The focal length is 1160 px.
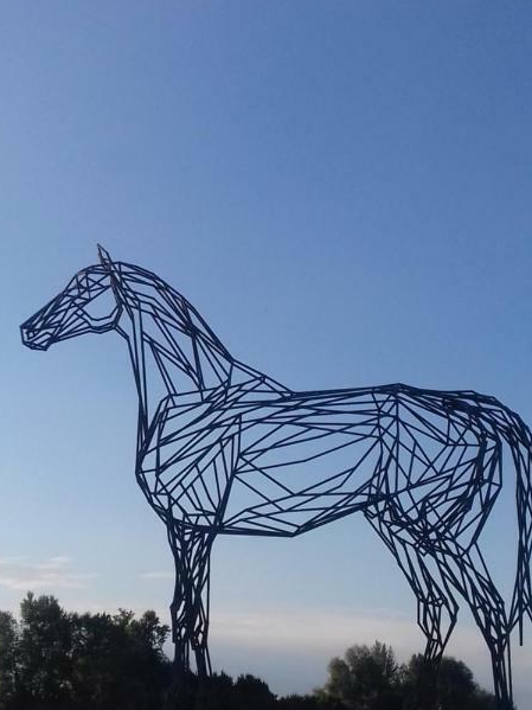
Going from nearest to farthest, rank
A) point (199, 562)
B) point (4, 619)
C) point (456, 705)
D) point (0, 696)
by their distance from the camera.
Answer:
point (199, 562), point (456, 705), point (0, 696), point (4, 619)

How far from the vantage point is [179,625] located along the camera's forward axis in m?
11.0

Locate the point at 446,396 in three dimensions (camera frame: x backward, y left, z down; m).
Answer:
(-11.98, -1.85, 0.43)

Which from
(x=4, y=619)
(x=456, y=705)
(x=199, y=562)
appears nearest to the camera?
(x=199, y=562)

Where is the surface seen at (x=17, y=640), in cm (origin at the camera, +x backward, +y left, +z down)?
(-2269, 485, 557)

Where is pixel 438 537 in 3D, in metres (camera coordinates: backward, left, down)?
(-11.75, -1.75, 1.85)

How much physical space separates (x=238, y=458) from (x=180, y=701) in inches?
94.4

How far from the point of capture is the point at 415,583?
1205 cm

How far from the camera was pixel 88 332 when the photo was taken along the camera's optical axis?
1274cm

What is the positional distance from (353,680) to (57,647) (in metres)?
5.44

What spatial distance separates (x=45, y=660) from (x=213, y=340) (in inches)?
435

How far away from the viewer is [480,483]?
11713mm

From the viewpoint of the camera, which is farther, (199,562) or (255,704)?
(255,704)

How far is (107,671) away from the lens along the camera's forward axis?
793 inches

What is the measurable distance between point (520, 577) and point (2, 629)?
14.9 meters

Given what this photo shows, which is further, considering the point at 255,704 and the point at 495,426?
the point at 255,704

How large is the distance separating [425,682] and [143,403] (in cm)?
416

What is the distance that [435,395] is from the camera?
1196 centimetres

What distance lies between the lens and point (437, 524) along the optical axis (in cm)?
1173

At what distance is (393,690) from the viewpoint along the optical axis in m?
19.2

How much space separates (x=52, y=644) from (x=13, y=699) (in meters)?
4.76

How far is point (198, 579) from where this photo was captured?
11050 mm

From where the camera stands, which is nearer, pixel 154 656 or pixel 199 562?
pixel 199 562
